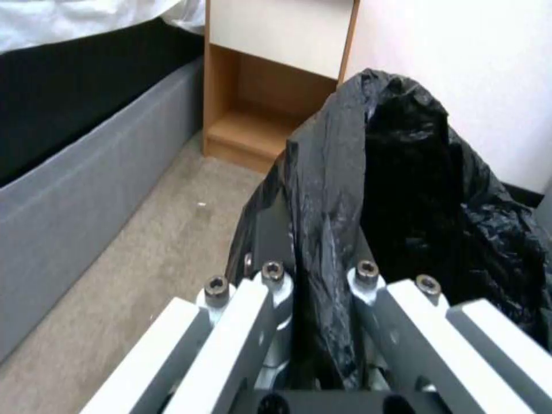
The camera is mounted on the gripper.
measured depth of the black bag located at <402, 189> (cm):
20.4
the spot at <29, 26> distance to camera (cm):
35.6
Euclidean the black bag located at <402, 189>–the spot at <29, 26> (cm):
46.5
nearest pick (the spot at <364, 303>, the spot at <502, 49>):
spot at <364, 303>
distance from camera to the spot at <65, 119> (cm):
49.3
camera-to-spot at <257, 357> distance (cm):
7.8
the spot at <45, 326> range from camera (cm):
47.9
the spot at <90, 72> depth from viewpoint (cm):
52.5
